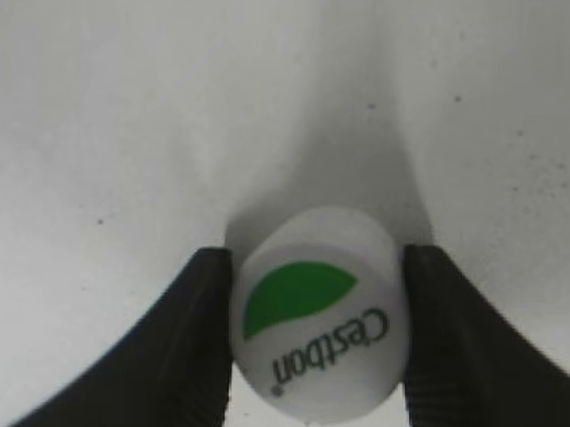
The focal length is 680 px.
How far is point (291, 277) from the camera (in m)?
0.108
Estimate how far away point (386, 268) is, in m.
0.108
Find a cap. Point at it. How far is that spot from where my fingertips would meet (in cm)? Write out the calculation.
Where the fingertips would meet: pixel (320, 297), depth ≈ 12.1 cm
Cap: pixel (319, 330), depth ≈ 10.8 cm
Ahead = object depth - fingertip depth = 10.8 - 12.1 = -1.3 cm
Right of the fingertips ≈ 0.0 cm
Down from the fingertips ≈ 0.2 cm
Distance = √(ahead² + right² + down²) = √((-1.3)² + 0.0² + 0.2²) = 1.3 cm
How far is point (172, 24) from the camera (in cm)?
10.7
